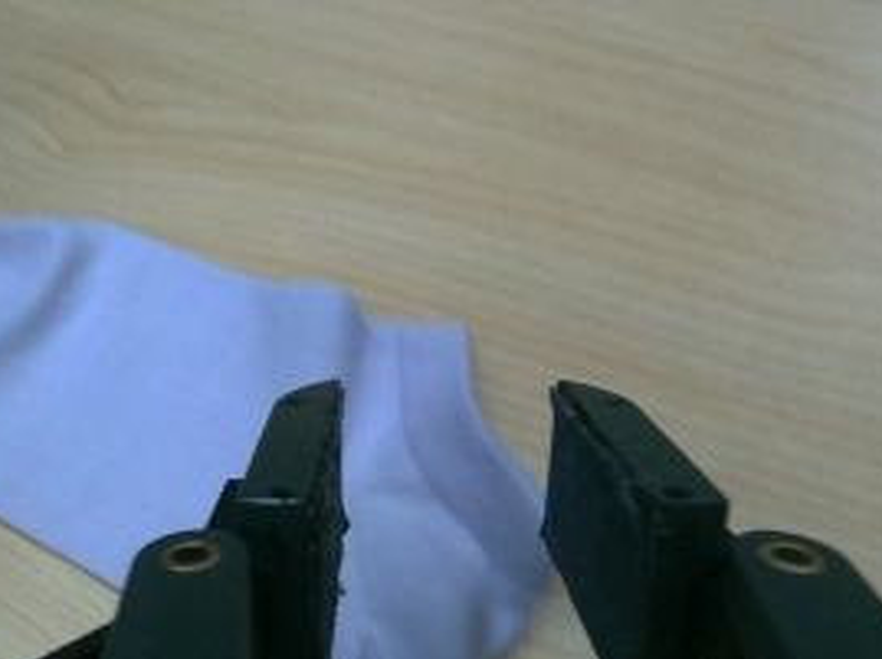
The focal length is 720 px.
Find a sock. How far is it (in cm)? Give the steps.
Pixel: (80, 359)
Edges: (108, 580), (323, 286)
Size in the image = √((323 − 108)² + (580 − 286)²) = 364 px
True size ≈ 8.4 cm
Depth = focal length × true size / size in the image = 720 × 8.4 / 364 = 16.6 cm
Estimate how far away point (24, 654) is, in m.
0.139
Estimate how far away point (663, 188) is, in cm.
20.2
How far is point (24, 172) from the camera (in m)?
0.219
